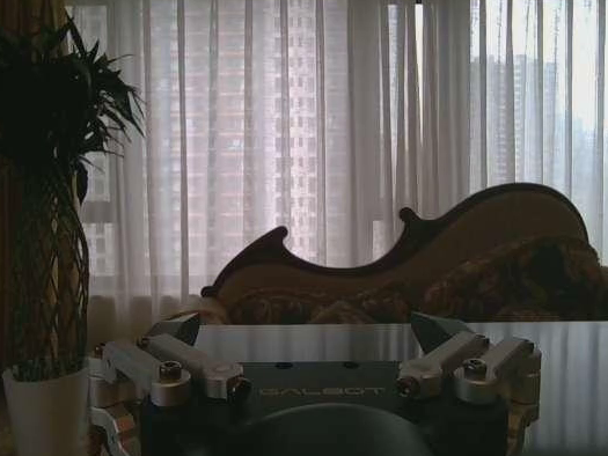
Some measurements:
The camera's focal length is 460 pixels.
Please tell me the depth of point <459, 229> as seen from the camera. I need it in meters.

about 1.98 m

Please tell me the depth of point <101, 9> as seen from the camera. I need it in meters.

about 2.41 m

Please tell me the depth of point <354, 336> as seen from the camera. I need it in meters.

about 0.68 m

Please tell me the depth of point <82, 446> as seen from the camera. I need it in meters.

about 1.66 m

